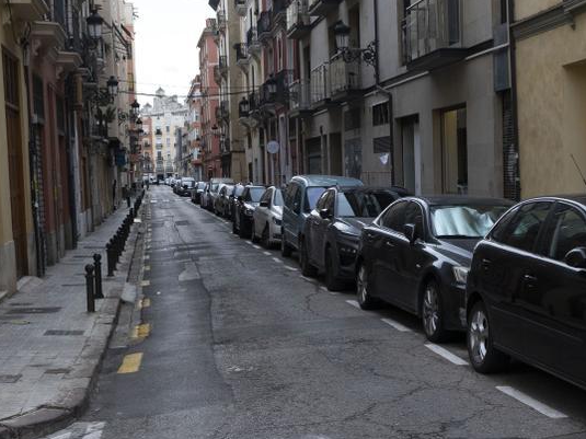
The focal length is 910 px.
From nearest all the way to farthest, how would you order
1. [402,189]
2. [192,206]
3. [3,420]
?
[3,420] < [402,189] < [192,206]

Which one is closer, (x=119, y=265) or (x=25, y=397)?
(x=25, y=397)

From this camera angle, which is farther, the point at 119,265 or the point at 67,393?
the point at 119,265

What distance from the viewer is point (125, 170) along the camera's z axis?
76.3 metres

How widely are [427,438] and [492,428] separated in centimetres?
48

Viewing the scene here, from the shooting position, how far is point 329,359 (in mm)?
8602

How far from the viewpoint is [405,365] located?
8.16 m

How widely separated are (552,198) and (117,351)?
17.0 ft

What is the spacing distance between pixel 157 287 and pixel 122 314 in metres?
3.08

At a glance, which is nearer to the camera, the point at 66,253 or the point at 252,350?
the point at 252,350

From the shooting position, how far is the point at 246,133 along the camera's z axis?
196ft

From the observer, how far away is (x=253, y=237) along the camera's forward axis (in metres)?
24.6

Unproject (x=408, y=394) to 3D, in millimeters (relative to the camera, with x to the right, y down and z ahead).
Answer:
(899, 1367, 7063)

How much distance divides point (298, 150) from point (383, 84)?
14426mm

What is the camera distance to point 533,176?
15.6 m

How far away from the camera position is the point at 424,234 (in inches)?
388

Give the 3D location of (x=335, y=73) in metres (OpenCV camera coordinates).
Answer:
(1.34, -4.56, 28.33)

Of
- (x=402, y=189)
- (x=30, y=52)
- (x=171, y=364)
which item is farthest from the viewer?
(x=30, y=52)

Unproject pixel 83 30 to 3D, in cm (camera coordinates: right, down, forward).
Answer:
(-708, -652, 3225)

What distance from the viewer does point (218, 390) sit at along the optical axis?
765 cm

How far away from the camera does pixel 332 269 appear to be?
13681 millimetres

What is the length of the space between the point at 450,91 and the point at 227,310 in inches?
354

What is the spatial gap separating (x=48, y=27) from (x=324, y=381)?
13.3 m
